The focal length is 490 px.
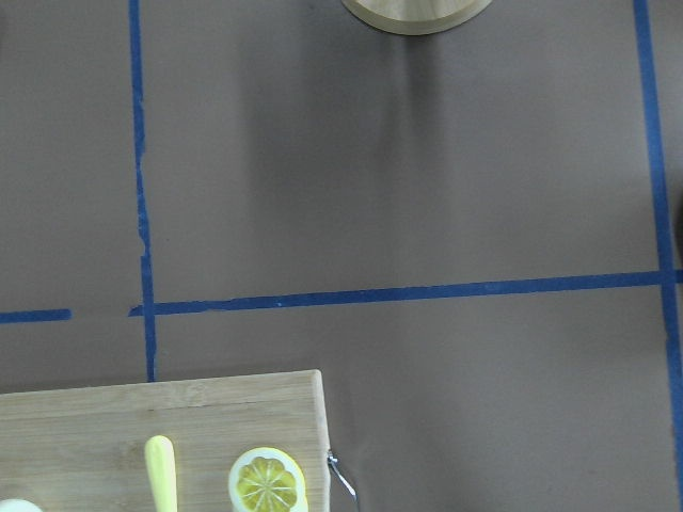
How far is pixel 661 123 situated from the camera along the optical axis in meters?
0.358

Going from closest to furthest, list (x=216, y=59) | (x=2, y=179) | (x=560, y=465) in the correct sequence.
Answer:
(x=560, y=465), (x=216, y=59), (x=2, y=179)

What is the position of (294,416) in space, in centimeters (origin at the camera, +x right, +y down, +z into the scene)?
(-3.7, 12.4, 37.8)

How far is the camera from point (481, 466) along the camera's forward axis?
37.2cm

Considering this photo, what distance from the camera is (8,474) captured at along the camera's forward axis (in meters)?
0.412

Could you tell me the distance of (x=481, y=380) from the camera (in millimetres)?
373

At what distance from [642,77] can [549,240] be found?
0.137 meters

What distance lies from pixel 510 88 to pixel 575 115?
0.171ft

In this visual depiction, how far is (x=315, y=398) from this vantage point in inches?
14.82

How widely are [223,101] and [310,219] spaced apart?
0.403 feet

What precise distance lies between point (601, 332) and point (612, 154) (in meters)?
0.131

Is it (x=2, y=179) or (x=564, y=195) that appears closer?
(x=564, y=195)

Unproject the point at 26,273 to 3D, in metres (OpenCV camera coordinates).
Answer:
(-0.279, 0.017, 0.433)

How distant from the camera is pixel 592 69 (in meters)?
0.366

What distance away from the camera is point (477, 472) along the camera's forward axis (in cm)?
37.2

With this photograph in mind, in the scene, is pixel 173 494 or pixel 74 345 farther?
pixel 74 345

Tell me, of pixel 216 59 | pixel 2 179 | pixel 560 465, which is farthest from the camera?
pixel 2 179

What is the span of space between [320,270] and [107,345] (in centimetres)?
19.6

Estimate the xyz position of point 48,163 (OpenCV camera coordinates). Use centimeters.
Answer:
(-25.8, -8.0, 43.2)

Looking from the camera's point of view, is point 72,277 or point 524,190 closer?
point 524,190

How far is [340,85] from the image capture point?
395 mm

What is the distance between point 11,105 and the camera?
1.441 feet

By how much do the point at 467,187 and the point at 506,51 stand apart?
107mm
